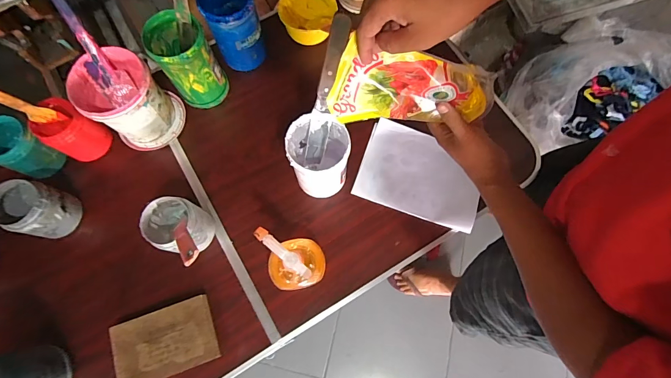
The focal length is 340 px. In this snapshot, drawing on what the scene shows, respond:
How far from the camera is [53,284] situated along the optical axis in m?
0.590

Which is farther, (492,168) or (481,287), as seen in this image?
(481,287)

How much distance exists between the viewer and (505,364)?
1.188 meters

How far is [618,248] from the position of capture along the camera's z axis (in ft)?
0.933

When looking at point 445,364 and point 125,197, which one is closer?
point 125,197

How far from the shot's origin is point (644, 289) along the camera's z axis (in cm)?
29.1

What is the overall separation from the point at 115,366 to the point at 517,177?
0.749 meters

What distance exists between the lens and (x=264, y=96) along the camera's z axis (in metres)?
0.703

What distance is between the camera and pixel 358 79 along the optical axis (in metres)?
0.387

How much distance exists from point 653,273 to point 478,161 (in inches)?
7.78

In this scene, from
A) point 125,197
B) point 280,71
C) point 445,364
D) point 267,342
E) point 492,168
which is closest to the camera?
point 492,168

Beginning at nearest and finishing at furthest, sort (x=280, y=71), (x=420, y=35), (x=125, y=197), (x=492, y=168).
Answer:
(x=420, y=35) → (x=492, y=168) → (x=125, y=197) → (x=280, y=71)

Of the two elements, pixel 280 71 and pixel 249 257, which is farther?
pixel 280 71

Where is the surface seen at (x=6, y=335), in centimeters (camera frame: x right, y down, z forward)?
(-53.7, 23.9, 56.3)

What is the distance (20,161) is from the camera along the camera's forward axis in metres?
0.571

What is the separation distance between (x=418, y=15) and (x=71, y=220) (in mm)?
637

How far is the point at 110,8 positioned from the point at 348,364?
1.204 m

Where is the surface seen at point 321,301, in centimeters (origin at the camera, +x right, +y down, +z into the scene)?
(-2.4, 19.0, 58.3)

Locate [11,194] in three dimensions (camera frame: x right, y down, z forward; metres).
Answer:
(-0.518, 0.009, 0.552)

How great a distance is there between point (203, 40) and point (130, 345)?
49.7 centimetres

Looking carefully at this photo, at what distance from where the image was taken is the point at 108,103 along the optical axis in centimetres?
60.4

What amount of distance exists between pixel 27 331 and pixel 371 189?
24.49 inches

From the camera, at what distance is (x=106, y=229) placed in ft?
1.986
